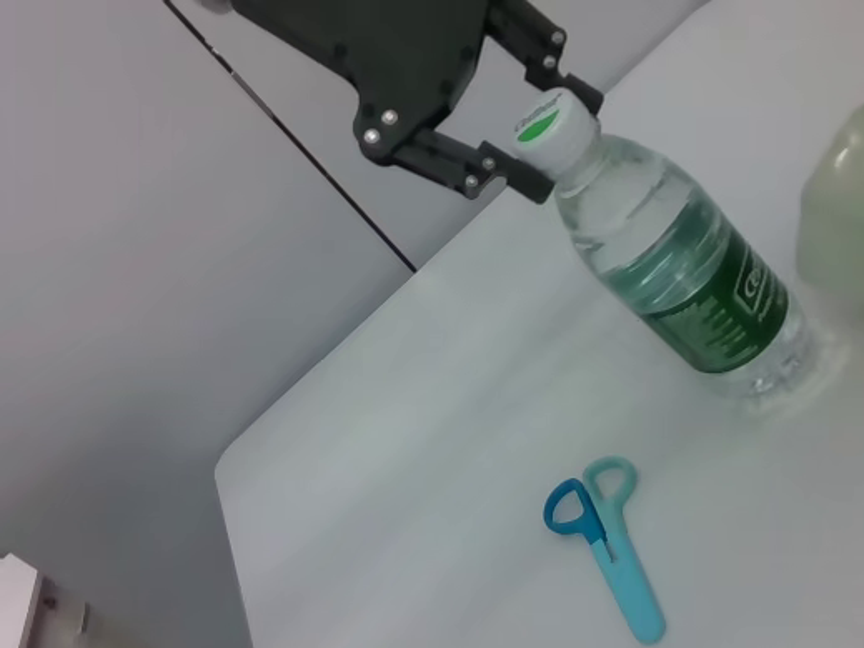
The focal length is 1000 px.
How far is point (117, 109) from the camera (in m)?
0.741
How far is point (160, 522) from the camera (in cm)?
86.2
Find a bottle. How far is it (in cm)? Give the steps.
Pixel: (645, 225)
Opposite edges: (614, 293), (708, 198)
Span in pixels = √((708 − 614)² + (293 − 198)²) = 134 px
Real span ≈ 5.4 cm
Distance from the camera = focal length × real span ÷ span in pixels = 1000 × 5.4 ÷ 134 = 40.3 cm
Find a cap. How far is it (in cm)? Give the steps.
Pixel: (556, 132)
Opposite edges: (530, 163), (580, 103)
Span in pixels = √((580 − 530)² + (163 − 103)²) = 78 px
Real span ≈ 3.0 cm
Distance from the camera = focal length × real span ÷ span in pixels = 1000 × 3.0 ÷ 78 = 38.5 cm
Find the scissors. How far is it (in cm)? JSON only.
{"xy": [601, 523], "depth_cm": 48.8}
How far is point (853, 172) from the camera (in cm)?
48.8
